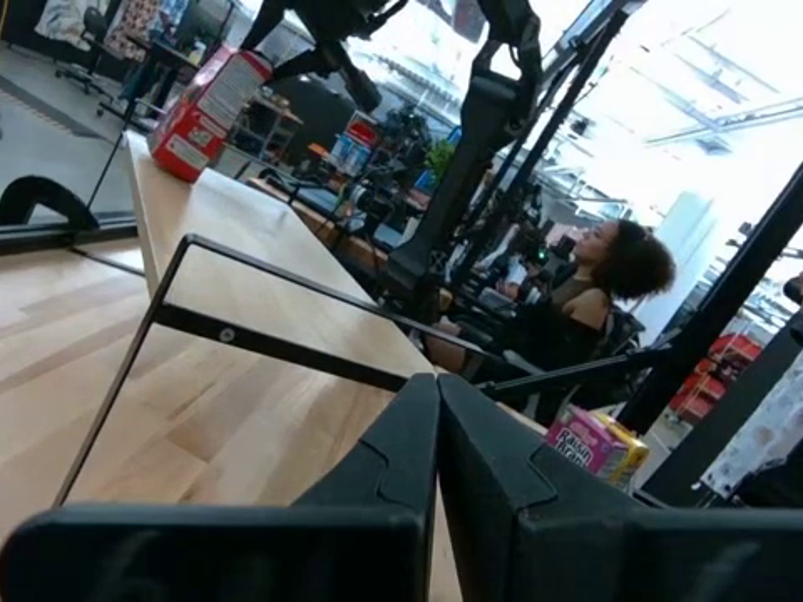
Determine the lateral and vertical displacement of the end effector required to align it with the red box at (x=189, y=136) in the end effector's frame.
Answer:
left 190 millimeters / up 33 millimeters
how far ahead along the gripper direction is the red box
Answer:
roughly 400 millimeters
